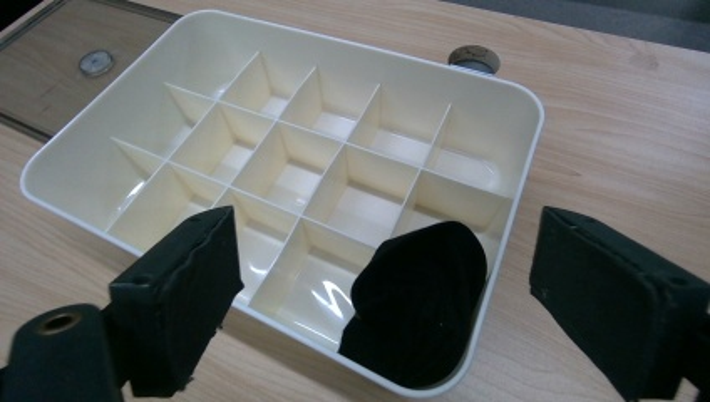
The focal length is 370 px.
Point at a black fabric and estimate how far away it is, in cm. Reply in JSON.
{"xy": [417, 287], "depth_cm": 18.7}
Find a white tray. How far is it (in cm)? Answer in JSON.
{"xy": [260, 153], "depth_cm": 26.7}
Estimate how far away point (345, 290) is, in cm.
25.4
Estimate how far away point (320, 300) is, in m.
0.251
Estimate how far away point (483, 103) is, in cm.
25.5
